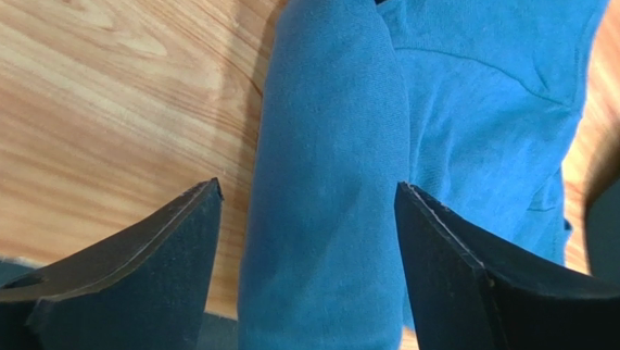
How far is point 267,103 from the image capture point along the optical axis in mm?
170

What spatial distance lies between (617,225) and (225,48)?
14.88 inches

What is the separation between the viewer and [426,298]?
11.6 cm

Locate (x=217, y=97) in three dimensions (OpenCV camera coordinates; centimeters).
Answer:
(-3.6, -3.0, 18.0)

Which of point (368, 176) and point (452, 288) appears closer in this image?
point (452, 288)

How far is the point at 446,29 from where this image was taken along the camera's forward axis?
24.9cm

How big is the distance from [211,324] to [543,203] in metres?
0.235

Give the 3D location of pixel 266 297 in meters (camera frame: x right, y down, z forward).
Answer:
(-0.015, 0.042, 0.164)

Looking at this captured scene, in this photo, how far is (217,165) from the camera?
184 mm

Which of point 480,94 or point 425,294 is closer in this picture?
point 425,294

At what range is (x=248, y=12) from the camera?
0.185 metres

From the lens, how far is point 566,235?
1.119 feet

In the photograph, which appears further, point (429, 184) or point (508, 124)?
point (508, 124)

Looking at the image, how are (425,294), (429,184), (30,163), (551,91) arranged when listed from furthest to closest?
(551,91), (429,184), (30,163), (425,294)

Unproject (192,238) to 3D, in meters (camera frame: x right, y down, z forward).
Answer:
(-0.029, 0.016, 0.118)

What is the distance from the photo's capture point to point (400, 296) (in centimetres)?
17.6

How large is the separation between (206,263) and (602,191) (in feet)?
1.341

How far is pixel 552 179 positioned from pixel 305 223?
0.751ft

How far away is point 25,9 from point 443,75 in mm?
196

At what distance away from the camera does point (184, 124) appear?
17.3 centimetres

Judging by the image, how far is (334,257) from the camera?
0.535ft

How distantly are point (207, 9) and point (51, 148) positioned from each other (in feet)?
0.245

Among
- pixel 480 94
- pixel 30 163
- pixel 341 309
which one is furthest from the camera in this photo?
pixel 480 94
